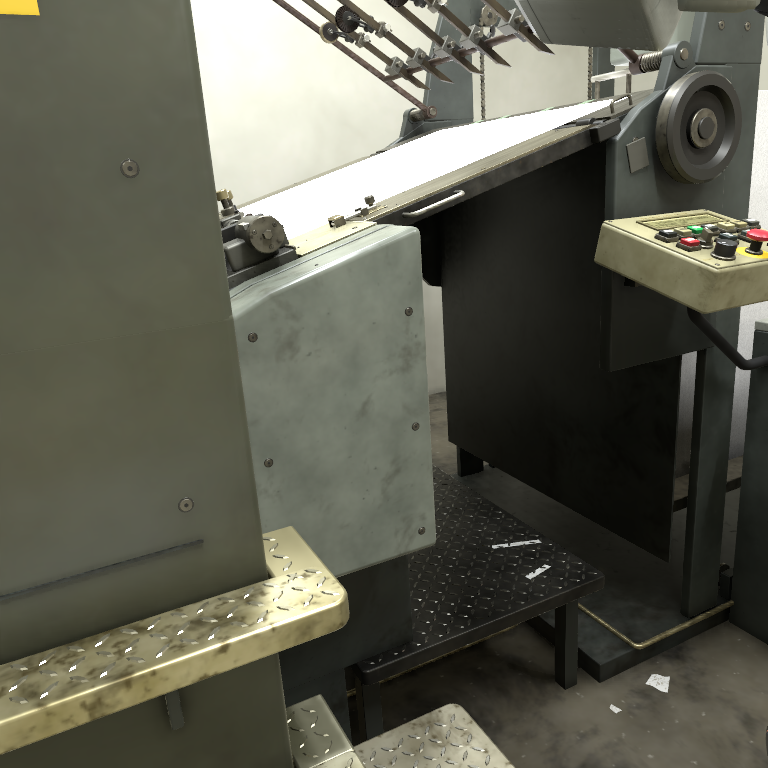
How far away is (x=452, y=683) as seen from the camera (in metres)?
1.516

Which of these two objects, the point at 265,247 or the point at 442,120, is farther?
the point at 442,120

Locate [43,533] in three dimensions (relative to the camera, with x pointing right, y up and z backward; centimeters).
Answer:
(-29.2, -12.8, -58.6)

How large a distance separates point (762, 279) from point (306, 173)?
226.3cm

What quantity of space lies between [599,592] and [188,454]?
1383 mm

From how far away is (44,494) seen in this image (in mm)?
579

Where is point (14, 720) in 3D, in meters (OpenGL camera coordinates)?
(-0.286, -0.260, -0.529)

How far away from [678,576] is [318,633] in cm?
141.1

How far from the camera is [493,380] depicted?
2.041 meters

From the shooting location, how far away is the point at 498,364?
2.002m

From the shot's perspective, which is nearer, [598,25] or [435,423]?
[598,25]

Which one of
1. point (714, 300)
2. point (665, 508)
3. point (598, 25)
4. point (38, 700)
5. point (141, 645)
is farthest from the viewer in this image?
point (665, 508)

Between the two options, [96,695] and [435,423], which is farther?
[435,423]

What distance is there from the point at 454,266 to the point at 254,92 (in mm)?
1312

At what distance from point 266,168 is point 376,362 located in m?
2.217

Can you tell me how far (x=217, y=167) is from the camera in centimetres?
280.1

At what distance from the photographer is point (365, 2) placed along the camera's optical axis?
9.593 ft

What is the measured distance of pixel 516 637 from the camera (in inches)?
64.96

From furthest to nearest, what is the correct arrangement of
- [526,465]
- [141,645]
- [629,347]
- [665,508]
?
[526,465], [665,508], [629,347], [141,645]

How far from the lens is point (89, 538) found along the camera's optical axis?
0.605 metres

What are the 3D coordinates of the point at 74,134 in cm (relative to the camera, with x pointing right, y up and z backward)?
(-24.0, 19.3, -53.0)

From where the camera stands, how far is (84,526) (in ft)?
1.971

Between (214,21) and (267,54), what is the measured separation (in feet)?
0.762
